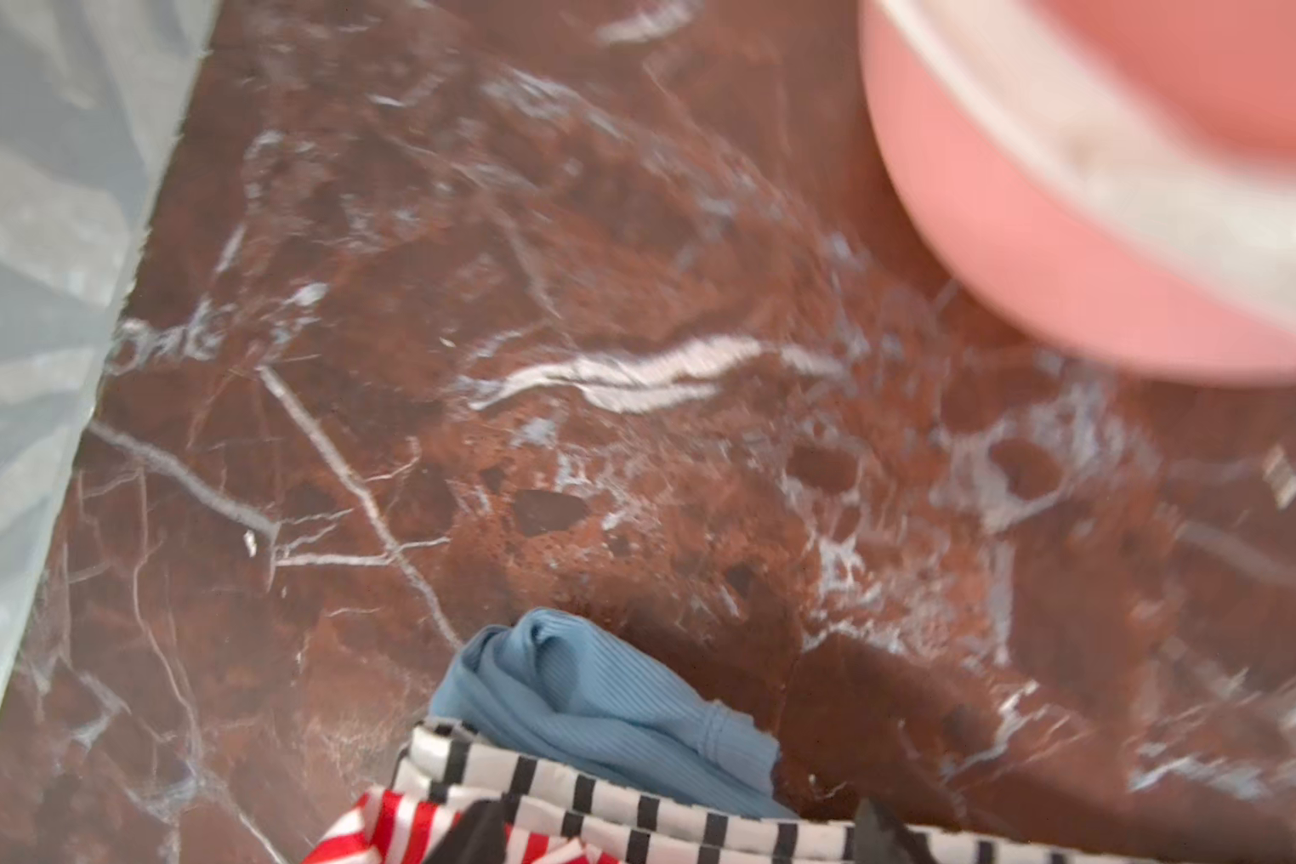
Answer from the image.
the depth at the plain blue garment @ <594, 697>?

164 mm

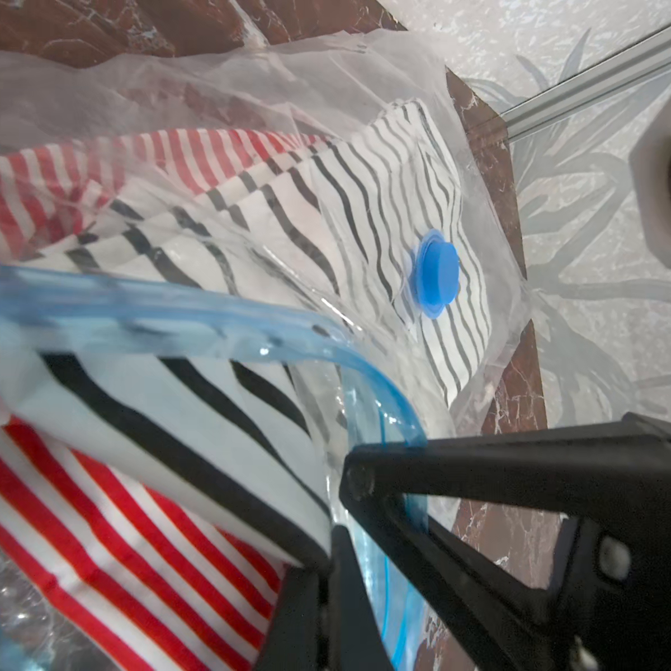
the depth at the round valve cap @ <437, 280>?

265 mm

